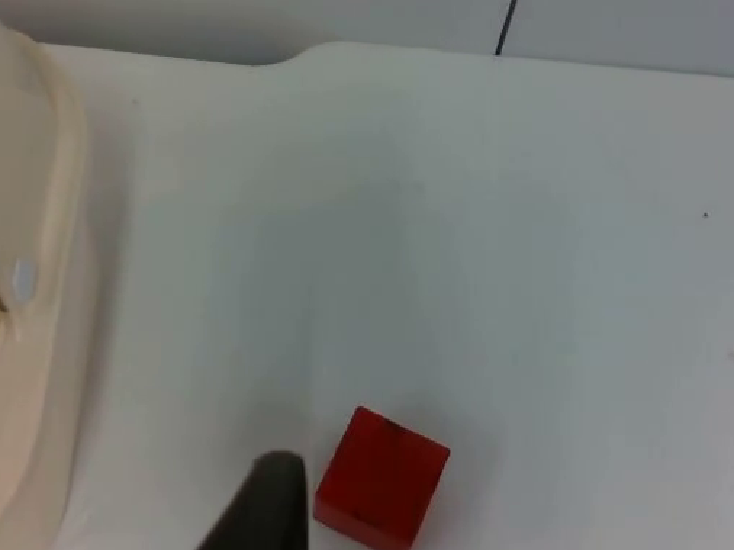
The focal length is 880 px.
front-most of the spot at x=258, y=518, the spot at x=264, y=37: The spot at x=258, y=518
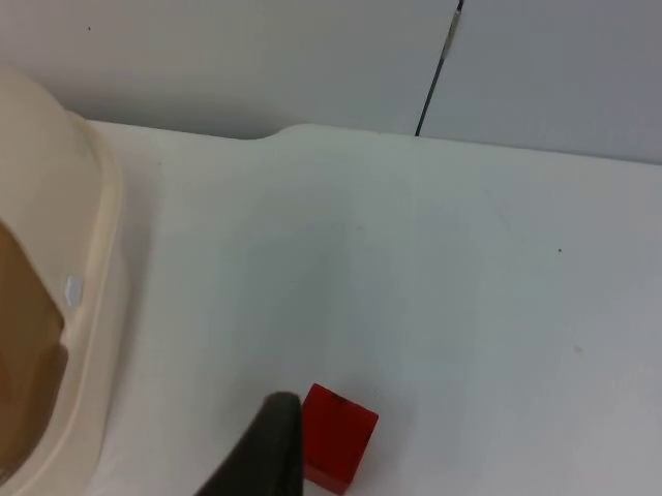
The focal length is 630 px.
front-most of the spot at x=59, y=274, the spot at x=519, y=304: The spot at x=59, y=274
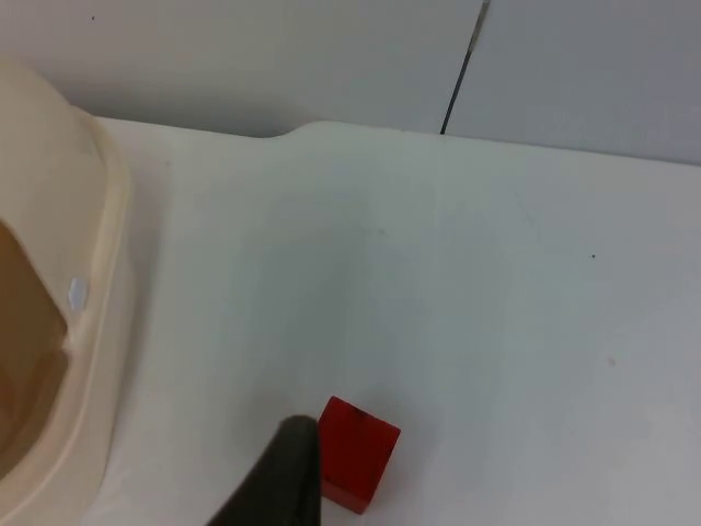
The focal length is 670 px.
front-most of the spot at x=469, y=138, the spot at x=643, y=441: The spot at x=643, y=441
